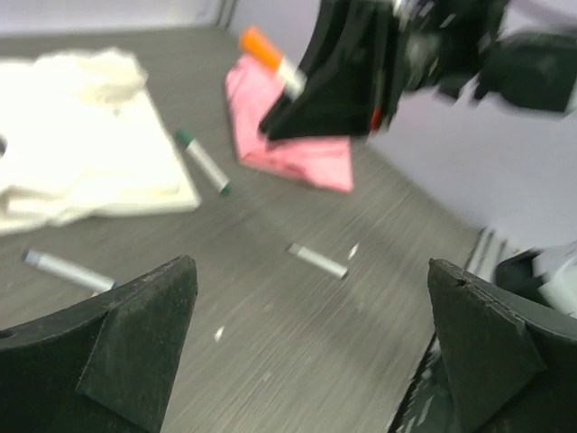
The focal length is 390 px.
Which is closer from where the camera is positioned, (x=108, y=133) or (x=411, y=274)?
(x=108, y=133)

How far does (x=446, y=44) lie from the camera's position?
304 millimetres

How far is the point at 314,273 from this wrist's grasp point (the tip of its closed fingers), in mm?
349

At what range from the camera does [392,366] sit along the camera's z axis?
0.445 m

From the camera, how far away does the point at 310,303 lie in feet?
1.506

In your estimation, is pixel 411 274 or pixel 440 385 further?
pixel 411 274

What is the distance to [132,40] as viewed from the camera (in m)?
0.679

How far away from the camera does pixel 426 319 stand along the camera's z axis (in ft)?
1.694

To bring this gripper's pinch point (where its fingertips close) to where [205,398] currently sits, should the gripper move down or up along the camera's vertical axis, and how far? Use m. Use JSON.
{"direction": "down", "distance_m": 0.142}

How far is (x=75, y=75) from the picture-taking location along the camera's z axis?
0.492 metres

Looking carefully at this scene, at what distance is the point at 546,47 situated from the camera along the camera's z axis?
27.5 cm

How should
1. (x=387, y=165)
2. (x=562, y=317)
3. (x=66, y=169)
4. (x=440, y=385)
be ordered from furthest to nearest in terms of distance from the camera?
(x=387, y=165) > (x=440, y=385) > (x=66, y=169) > (x=562, y=317)

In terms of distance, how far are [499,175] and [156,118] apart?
58.0cm

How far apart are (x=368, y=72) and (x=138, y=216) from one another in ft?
0.976

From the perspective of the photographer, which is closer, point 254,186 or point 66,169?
point 66,169

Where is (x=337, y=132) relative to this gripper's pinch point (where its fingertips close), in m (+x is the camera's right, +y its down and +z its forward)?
(0.031, -0.087, 0.163)

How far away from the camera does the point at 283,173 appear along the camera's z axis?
1.961 ft

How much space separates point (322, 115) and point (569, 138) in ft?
1.710

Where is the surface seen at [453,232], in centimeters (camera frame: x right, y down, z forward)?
(30.3, 2.9, 69.0)

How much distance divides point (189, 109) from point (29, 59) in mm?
212

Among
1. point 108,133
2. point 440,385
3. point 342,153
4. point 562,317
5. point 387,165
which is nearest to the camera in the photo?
point 562,317

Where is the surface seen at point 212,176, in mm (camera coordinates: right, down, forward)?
(-100, -53, 530)

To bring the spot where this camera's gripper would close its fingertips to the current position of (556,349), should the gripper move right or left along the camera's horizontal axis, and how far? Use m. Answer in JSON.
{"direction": "right", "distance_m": 0.040}

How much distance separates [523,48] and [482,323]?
0.274 metres

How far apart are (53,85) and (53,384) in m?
0.510

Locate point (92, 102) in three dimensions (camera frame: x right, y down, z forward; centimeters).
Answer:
(-24.5, -14.3, 50.7)

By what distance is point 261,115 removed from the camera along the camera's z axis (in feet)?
2.048
